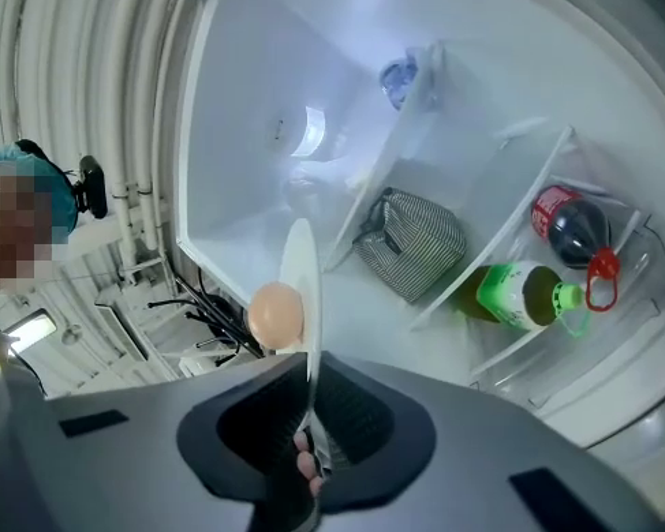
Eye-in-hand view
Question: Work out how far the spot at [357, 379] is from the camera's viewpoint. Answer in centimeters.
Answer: 7.6 centimeters

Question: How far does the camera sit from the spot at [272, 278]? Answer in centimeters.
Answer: 34.9 centimeters

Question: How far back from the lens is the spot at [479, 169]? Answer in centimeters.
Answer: 41.7 centimeters

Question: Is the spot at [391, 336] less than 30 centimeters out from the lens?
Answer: no

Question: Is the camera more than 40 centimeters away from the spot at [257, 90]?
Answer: no

